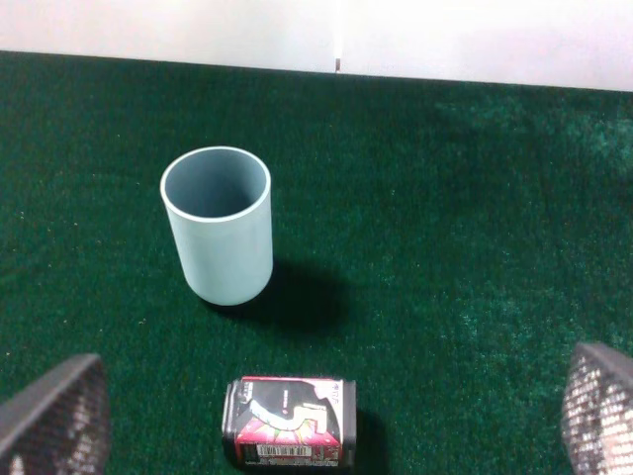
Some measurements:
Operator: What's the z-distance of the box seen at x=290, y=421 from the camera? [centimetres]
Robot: 34.8 centimetres, roughly.
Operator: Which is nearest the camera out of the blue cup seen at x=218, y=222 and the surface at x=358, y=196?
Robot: The blue cup seen at x=218, y=222 is nearer.
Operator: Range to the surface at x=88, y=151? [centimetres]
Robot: Depth: 57.0 centimetres.
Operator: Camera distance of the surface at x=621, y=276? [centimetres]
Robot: I'd say 47.2 centimetres.
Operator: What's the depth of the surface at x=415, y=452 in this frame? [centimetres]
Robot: Roughly 37.8 centimetres.
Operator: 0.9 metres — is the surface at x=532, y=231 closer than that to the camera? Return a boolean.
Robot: True
